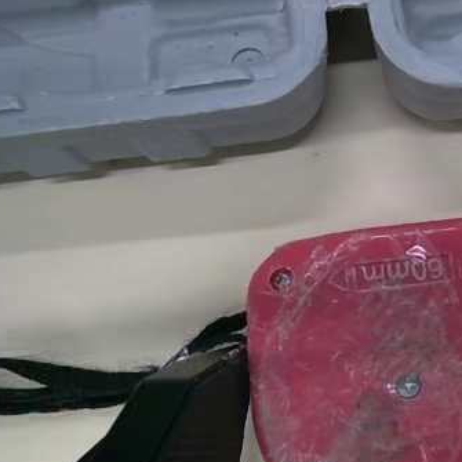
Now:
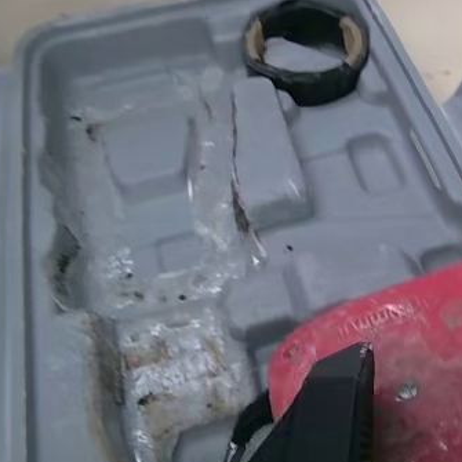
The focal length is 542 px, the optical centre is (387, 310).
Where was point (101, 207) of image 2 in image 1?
out of view
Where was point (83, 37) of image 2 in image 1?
out of view
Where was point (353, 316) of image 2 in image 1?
moved
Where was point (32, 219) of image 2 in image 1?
out of view
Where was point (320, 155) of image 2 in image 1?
out of view
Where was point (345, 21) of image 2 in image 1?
out of view
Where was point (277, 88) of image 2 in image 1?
out of view
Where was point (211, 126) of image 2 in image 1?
out of view
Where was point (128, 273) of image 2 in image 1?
out of view
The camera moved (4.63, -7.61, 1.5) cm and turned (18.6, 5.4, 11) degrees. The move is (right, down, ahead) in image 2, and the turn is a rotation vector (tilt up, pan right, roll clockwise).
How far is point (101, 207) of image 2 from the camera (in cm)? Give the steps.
In image 1: out of view, so can't triangulate
Estimated depth ≈ 16.0 cm
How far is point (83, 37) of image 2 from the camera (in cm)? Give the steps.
In image 1: out of view, so can't triangulate
Estimated depth ≈ 18.0 cm
